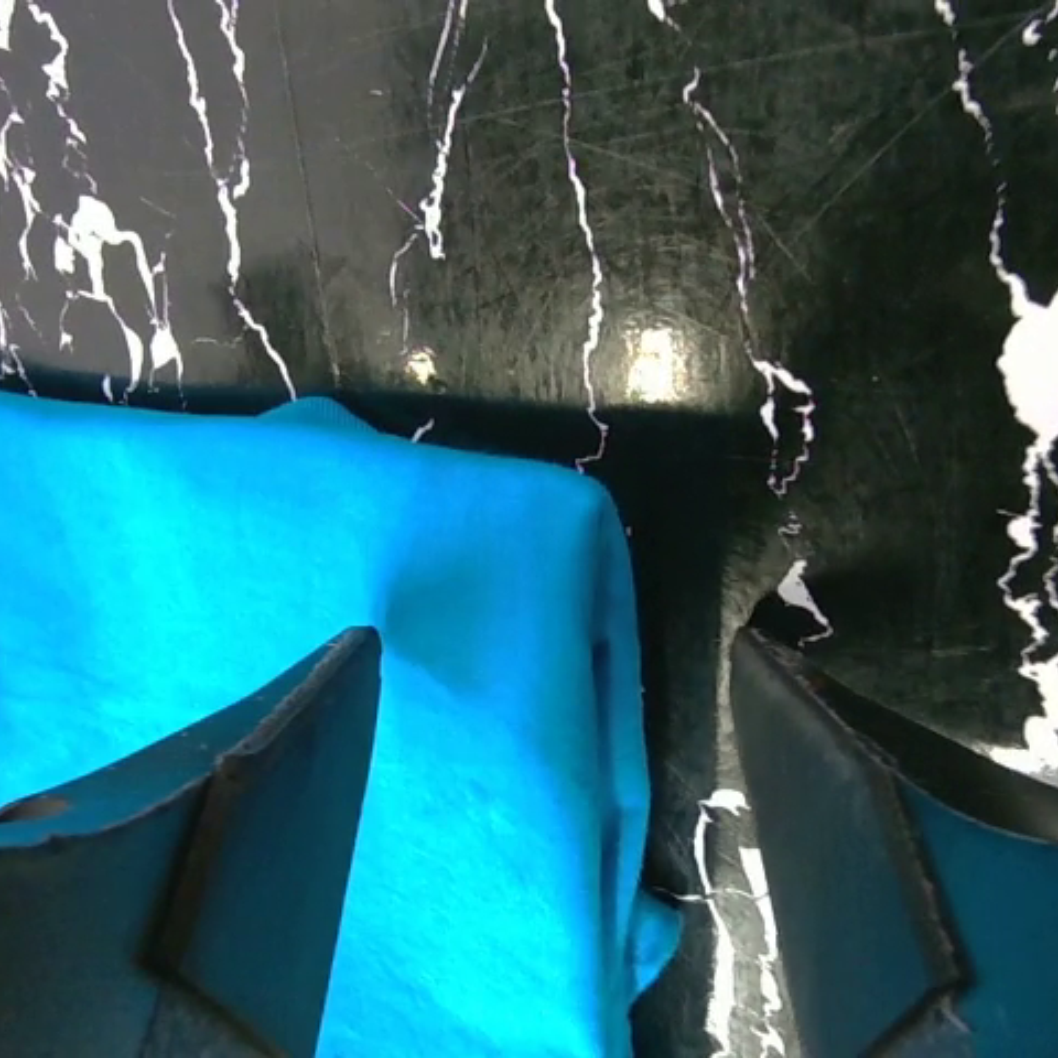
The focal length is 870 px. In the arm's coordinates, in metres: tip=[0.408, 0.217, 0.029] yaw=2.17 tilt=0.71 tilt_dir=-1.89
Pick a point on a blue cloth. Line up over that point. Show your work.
Blue cloth: at (135, 563)
Going straight down, the gripper lands at: (551, 650)
Gap right in the picture ≈ -0.097 m
Gap up in the picture ≈ 0.003 m
Picture right, in the arm's axes = (cos(yaw), sin(yaw)) = (cos(2.17), sin(2.17)) = (-0.564, 0.826)
Picture up, in the arm's axes = (-sin(yaw), cos(yaw)) = (-0.826, -0.564)
Move = gap right * picture right + gap up * picture up = -0.097 * (-0.564, 0.826) + 0.003 * (-0.826, -0.564) = (0.052, -0.082) m
Target = tip + move = (0.408, 0.217) + (0.052, -0.082) = (0.460, 0.135) m
Distance to move = sqrt(0.052^2 + (-0.082)^2) = 0.097 m
Already lined up (within 0.02 m)? 0.097 >= 0.02, so no
